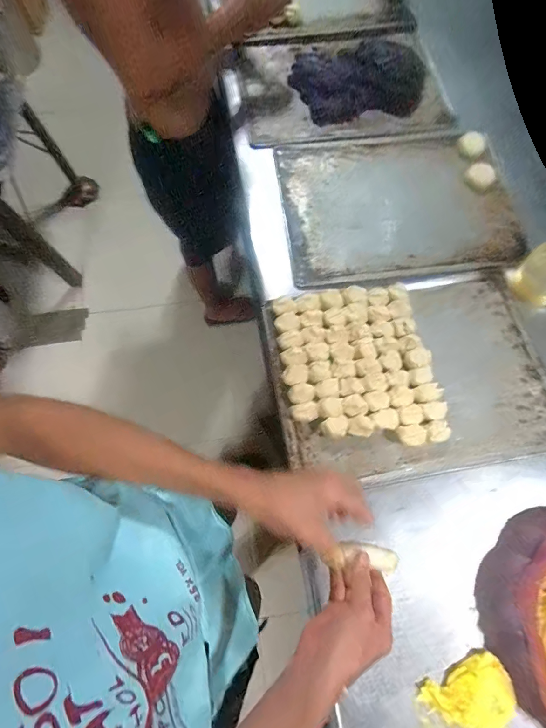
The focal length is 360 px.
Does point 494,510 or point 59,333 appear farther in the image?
point 59,333

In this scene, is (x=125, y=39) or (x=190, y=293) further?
(x=190, y=293)

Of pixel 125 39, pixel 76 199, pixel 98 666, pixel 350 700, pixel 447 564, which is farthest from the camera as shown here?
pixel 76 199

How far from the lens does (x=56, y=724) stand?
210 millimetres

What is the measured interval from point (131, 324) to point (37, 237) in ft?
1.558

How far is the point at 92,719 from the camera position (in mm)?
222

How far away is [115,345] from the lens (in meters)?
1.685

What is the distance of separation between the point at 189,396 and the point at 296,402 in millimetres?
1275

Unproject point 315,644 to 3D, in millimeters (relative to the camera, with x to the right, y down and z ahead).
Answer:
(42, 279, 358)

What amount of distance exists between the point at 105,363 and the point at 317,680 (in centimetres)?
166.3

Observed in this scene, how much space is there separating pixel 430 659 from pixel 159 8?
3.509 feet

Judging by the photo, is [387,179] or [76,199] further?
[76,199]

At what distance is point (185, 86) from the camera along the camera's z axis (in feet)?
2.662

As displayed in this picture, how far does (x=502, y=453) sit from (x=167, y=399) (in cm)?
148.9

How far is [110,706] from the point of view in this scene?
0.234 metres

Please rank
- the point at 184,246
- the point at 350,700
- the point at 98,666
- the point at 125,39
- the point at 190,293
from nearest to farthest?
the point at 98,666, the point at 350,700, the point at 125,39, the point at 184,246, the point at 190,293

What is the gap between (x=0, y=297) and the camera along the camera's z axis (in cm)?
144.7

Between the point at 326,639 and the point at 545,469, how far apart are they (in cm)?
43.4

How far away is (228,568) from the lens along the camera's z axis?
0.508 meters

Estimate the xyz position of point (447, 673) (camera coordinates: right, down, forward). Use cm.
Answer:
(23.0, 40.9, 47.5)

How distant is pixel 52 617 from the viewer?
24.2 centimetres

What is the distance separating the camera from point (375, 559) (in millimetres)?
419

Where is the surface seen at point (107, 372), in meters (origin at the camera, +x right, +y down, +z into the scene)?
(-0.801, 0.042, 1.743)
